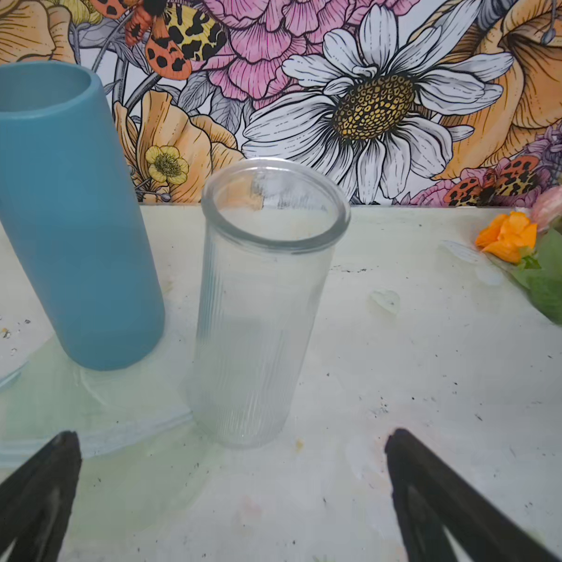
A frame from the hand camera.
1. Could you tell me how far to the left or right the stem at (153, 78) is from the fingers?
Best guess: 97 mm left.
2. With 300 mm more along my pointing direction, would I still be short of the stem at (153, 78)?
yep
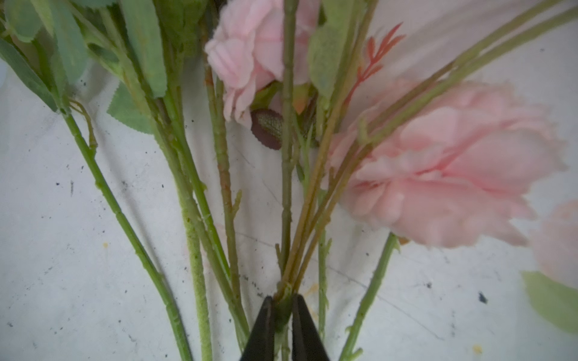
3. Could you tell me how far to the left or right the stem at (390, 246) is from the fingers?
Best guess: 58 mm right.
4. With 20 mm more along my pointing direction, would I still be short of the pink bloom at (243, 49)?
yep
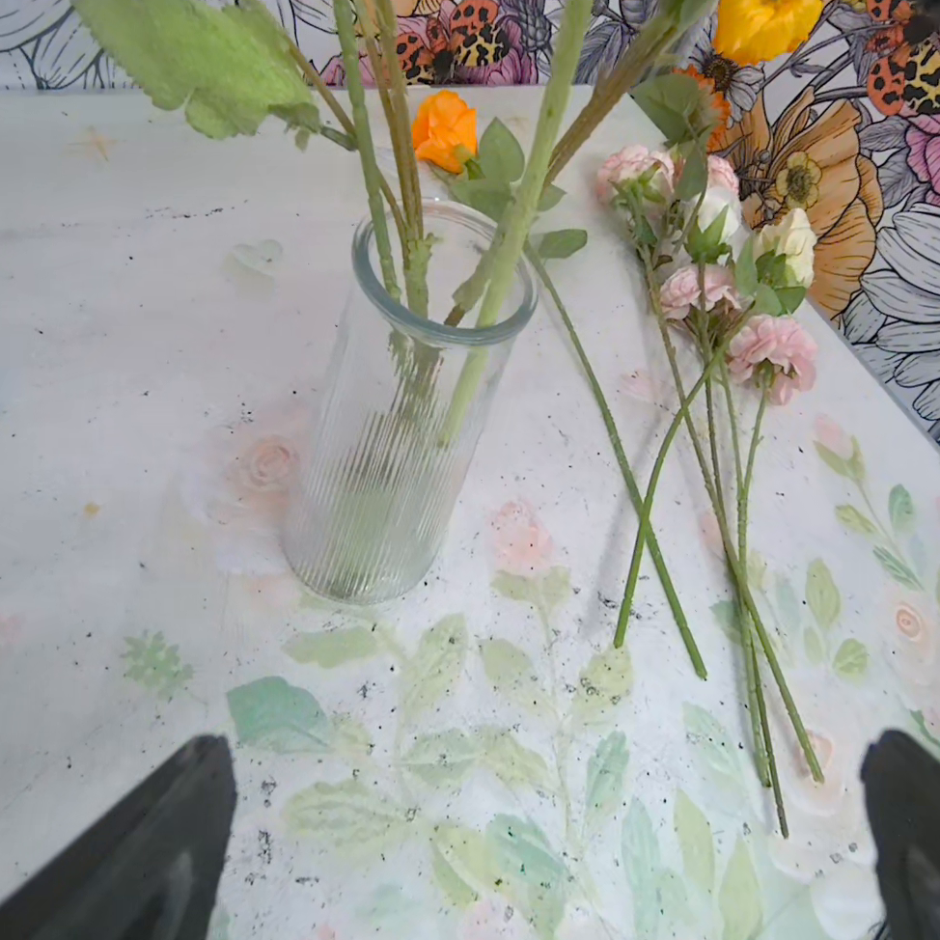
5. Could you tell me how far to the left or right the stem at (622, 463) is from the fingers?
Best guess: 50 mm right.
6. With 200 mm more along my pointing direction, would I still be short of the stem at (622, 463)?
yep
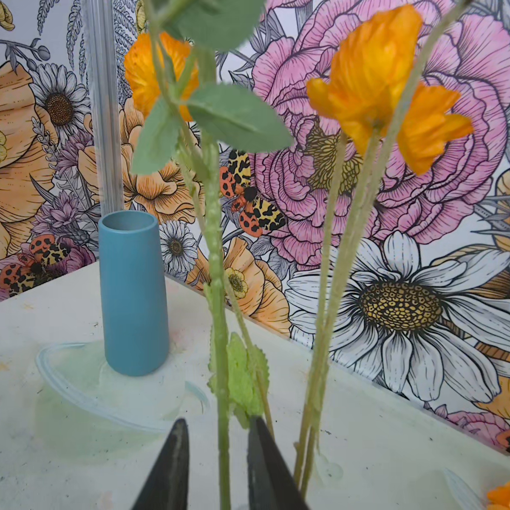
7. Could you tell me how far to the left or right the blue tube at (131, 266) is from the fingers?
Best guess: 108 mm left.
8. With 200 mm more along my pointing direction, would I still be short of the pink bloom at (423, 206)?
yep
